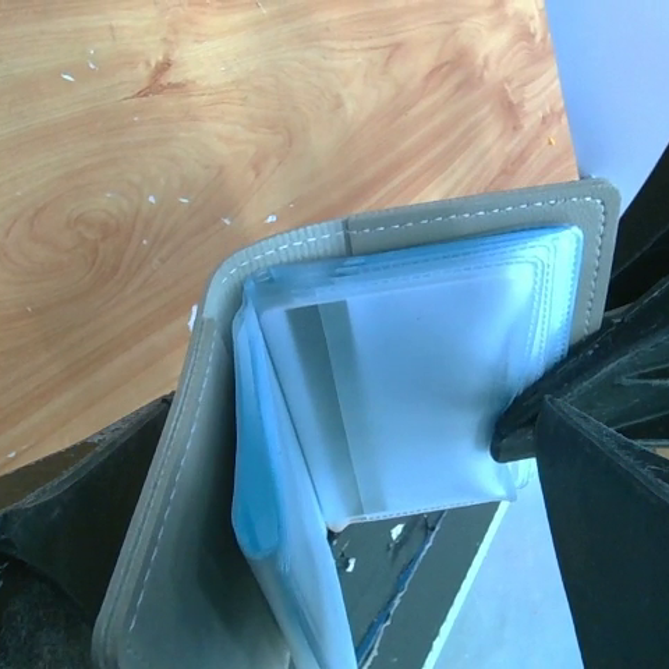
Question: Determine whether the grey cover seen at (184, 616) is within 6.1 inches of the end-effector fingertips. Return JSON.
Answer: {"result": true}

